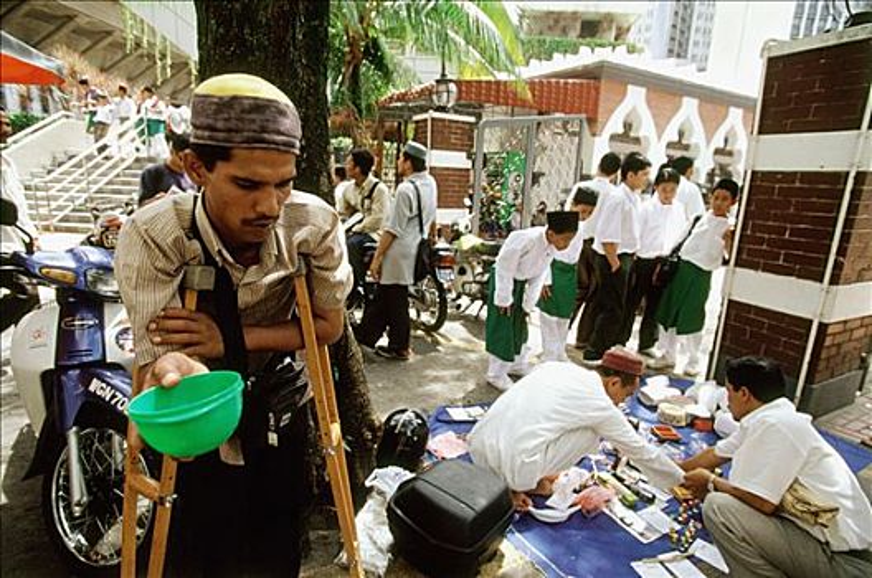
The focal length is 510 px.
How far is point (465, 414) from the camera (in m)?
4.148
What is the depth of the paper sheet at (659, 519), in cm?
300.2
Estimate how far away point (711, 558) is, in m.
2.773
